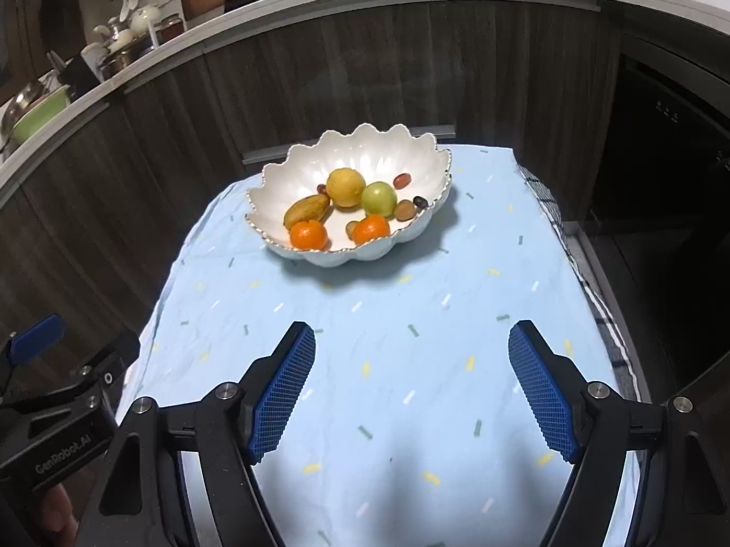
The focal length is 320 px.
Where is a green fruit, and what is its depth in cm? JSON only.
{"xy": [379, 201], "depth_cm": 41.2}
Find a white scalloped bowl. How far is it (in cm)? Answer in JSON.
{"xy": [381, 156], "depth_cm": 51.3}
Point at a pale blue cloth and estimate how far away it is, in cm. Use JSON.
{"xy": [448, 467], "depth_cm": 21.0}
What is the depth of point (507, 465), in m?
0.202
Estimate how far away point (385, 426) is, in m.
0.242
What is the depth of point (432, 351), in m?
0.294
